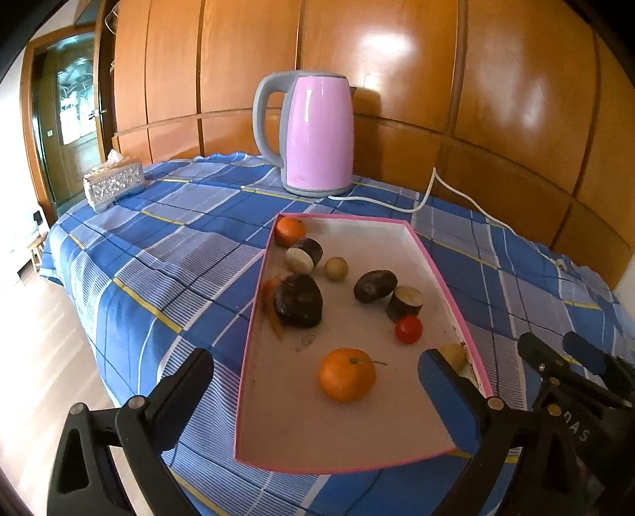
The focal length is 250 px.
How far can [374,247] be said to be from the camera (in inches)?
13.07

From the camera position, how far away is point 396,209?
1.474 ft

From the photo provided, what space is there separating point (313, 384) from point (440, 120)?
577 millimetres

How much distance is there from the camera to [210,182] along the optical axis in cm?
53.5

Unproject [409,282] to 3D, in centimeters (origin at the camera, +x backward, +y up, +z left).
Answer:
(-28.0, -2.8, -11.1)

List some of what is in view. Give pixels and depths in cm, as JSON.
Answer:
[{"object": "silver tissue box", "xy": [113, 185], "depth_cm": 45.0}, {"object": "red tomato", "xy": [408, 329], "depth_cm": 20.0}, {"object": "orange", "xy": [348, 375], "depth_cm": 14.9}, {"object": "pink kettle", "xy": [317, 135], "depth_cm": 40.2}]

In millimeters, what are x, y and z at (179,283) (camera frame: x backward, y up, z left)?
(-256, -27, 162)

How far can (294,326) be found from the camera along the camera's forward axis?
0.221m

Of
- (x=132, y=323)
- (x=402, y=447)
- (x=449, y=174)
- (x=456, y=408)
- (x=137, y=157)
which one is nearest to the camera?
(x=456, y=408)

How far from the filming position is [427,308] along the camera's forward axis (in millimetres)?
247

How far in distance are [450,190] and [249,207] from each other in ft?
1.501

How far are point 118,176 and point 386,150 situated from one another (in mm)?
682

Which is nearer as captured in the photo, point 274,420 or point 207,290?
point 274,420

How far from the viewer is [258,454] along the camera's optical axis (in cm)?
12.5

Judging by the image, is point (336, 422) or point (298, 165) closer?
point (336, 422)

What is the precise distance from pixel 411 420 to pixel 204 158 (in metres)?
0.920

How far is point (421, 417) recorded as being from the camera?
15.1cm

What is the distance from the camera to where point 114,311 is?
222mm
